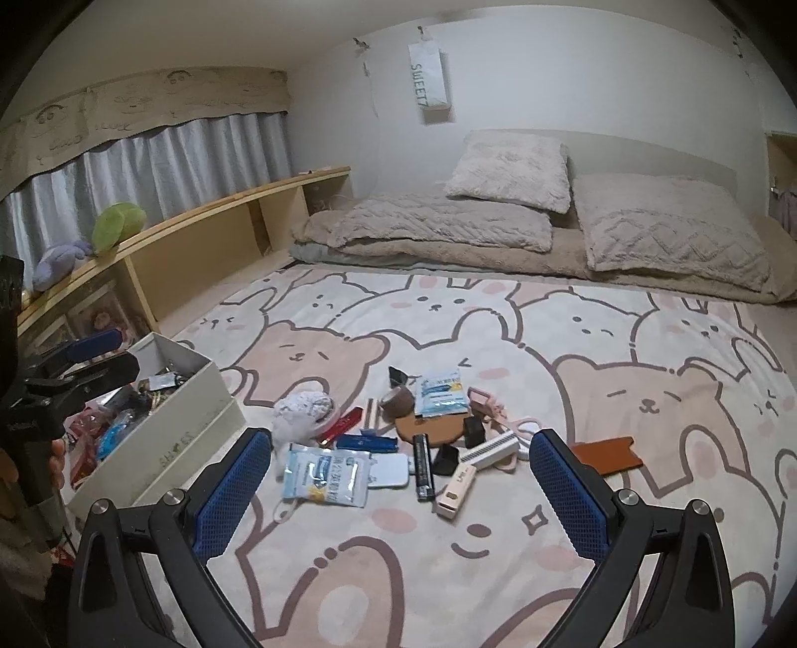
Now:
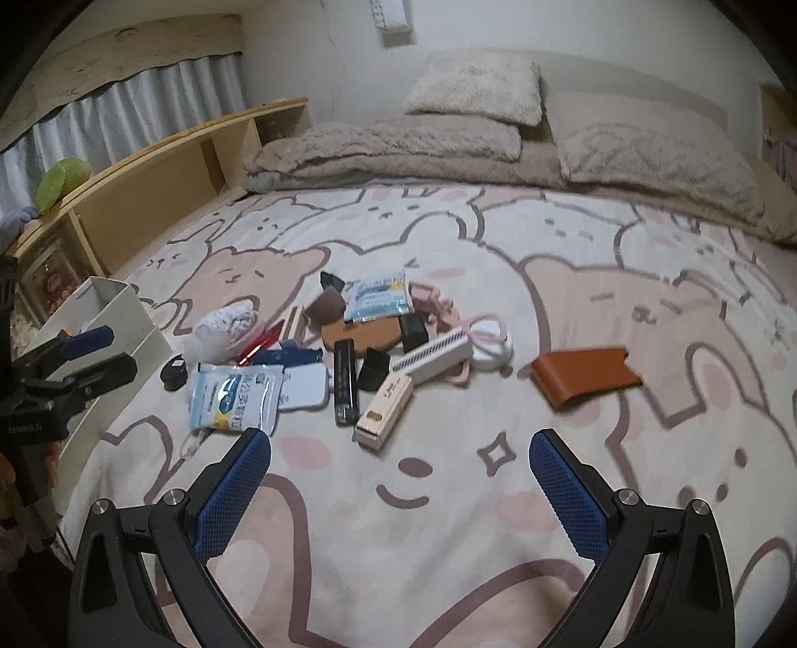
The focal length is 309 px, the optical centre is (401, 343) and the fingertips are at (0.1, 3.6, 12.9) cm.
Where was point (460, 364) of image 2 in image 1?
[510, 456]
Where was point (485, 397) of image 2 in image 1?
[527, 480]
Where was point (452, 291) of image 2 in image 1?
[499, 392]
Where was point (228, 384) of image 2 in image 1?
[320, 464]
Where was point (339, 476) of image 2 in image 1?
[422, 537]
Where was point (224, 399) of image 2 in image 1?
[317, 476]
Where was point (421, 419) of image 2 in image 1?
[482, 496]
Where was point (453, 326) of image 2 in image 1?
[504, 426]
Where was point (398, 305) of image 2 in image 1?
[460, 405]
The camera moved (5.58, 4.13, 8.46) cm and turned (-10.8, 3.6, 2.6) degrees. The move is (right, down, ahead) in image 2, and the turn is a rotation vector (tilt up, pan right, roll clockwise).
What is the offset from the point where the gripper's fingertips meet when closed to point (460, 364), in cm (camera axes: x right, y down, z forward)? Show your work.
In image 1: (510, 456)
Lens distortion: too large to triangulate
Estimated depth ≈ 25.2 cm
Right of the camera = (x − centre x) × depth / focal length = (460 − 401) × 25.2 / 309 = 4.8 cm
Down from the camera = (y − centre y) × depth / focal length = (364 − 343) × 25.2 / 309 = 1.7 cm
From the fingertips = (right, down, depth) − fingertips = (4.8, 1.7, 25.2) − (0.1, 3.6, 12.9) = (4.7, -1.9, 12.3) cm
Between the fingers? no
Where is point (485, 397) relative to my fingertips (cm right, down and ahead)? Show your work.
In image 1: (527, 480)
Lens distortion: too large to triangulate
Estimated depth ≈ 23.5 cm
Right of the camera ≈ 6.7 cm
Down from the camera ≈ 4.3 cm
From the fingertips = (right, down, depth) − fingertips = (6.7, 4.3, 23.5) − (0.1, 3.6, 12.9) = (6.6, 0.7, 10.6) cm
Between the fingers? no
